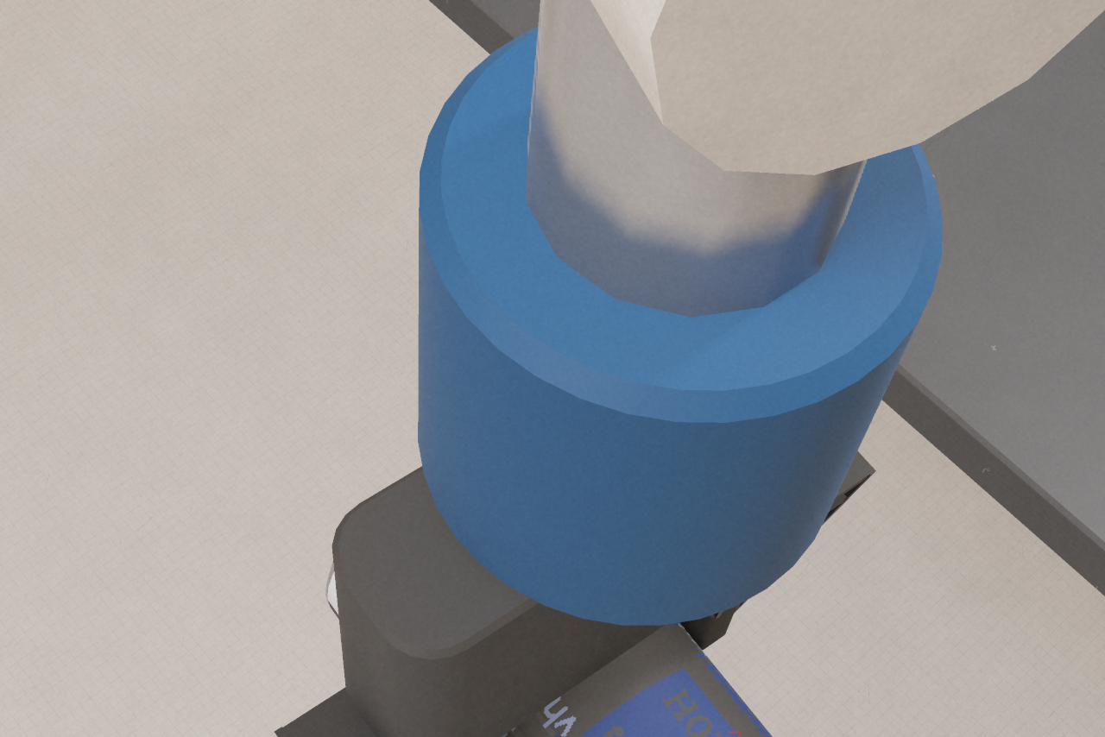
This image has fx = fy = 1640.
Question: distance camera point (x=410, y=154)
Answer: 1869 mm

Question: What's the distance from my viewpoint to point (x=444, y=517)?
Answer: 272 mm

Question: Compared with point (x=436, y=580), is point (x=986, y=95) farther from the camera?
Answer: No

Question: At what distance from the camera does point (x=704, y=309) appear?
Answer: 213 mm

Question: Guess how far point (x=726, y=116) is from the lens.
Answer: 159 mm

Question: Point (x=986, y=95) is how far from point (x=436, y=580)?
Answer: 132 mm

